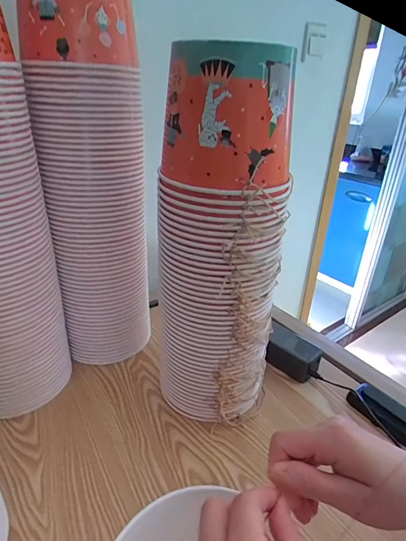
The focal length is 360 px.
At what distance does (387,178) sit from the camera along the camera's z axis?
1820 mm

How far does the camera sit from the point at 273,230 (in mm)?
405

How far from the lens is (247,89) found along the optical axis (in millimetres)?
332

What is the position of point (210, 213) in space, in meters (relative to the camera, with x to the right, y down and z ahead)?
(0.008, -0.061, 0.382)

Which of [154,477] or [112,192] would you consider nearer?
[154,477]

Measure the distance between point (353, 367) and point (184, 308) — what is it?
36.1 cm

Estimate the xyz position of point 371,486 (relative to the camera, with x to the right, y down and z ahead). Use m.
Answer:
(0.106, 0.136, 0.225)

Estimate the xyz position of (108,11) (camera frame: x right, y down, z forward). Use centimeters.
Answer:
(-11.4, -31.2, 42.9)

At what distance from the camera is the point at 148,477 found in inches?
17.67

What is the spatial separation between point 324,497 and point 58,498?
1.100 ft

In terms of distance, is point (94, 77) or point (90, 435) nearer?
point (94, 77)

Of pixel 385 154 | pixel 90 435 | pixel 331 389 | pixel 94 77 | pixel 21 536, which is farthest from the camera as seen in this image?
pixel 385 154

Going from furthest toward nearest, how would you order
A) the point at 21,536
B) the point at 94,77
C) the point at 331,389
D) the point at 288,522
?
the point at 331,389
the point at 94,77
the point at 21,536
the point at 288,522

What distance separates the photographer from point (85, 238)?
0.526 metres

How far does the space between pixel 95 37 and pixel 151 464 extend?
21.22 inches

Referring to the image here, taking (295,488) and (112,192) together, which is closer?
(295,488)

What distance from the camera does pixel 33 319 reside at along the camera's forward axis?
501 mm

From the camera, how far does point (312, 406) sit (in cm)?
56.9

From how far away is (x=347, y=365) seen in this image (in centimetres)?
65.2

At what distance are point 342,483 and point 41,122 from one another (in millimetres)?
501

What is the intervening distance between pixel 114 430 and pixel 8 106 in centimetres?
43.9

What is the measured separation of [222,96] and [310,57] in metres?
0.762

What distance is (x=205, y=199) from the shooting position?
374 millimetres
